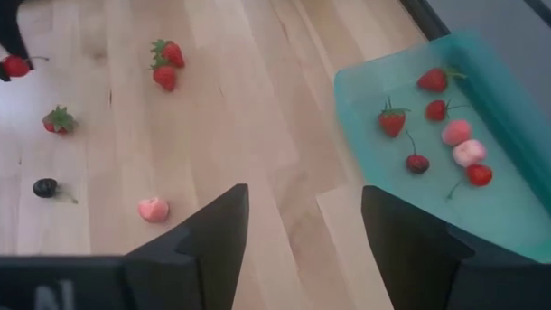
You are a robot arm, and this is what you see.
The range from the camera to pixel 169,244 is 0.063 m.
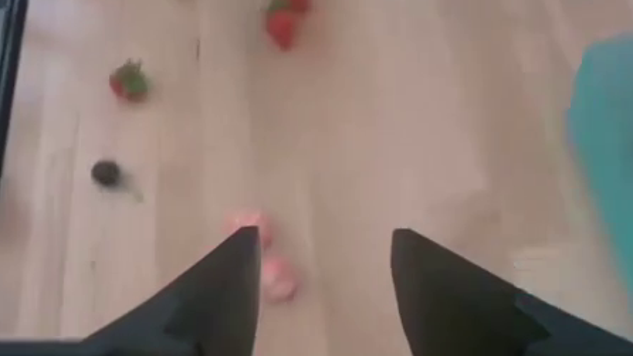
The range from the camera to pixel 605,2 is 0.395 m.
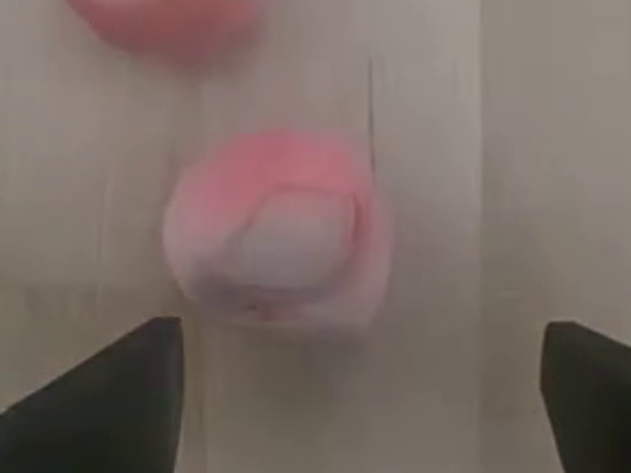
The range from the camera to pixel 583,145 is 0.125 m.
